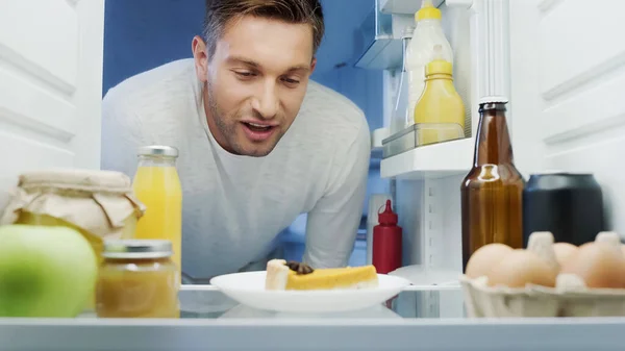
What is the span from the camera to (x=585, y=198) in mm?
709

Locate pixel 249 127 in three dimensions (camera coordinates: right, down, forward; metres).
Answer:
(-0.16, -0.12, 1.53)

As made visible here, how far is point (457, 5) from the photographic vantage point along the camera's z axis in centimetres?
103

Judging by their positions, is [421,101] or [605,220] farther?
[421,101]

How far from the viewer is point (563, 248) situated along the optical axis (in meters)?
0.59

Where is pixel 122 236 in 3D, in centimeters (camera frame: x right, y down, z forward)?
(-21, 7, 66)

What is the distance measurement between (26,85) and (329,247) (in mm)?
1129

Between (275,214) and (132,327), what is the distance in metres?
1.30

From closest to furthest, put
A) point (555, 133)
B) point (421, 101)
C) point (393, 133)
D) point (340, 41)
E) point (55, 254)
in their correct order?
point (55, 254), point (555, 133), point (421, 101), point (393, 133), point (340, 41)

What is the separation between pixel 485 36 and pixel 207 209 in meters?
0.96

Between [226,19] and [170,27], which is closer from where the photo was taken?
[226,19]

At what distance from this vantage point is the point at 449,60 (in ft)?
3.95

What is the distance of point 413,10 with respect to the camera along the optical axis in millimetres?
1536

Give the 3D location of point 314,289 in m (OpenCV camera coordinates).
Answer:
(0.00, 0.12, 0.64)

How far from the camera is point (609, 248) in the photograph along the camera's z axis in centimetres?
54

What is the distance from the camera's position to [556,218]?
72cm

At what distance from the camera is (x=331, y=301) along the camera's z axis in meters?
0.59

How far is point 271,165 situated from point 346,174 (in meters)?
0.21

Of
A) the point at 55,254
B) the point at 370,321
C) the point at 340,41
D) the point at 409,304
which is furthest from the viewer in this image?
the point at 340,41

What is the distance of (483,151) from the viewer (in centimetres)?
77

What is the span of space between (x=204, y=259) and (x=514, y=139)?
1151 millimetres

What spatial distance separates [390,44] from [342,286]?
41.8 inches

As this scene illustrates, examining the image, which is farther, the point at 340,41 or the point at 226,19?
the point at 340,41
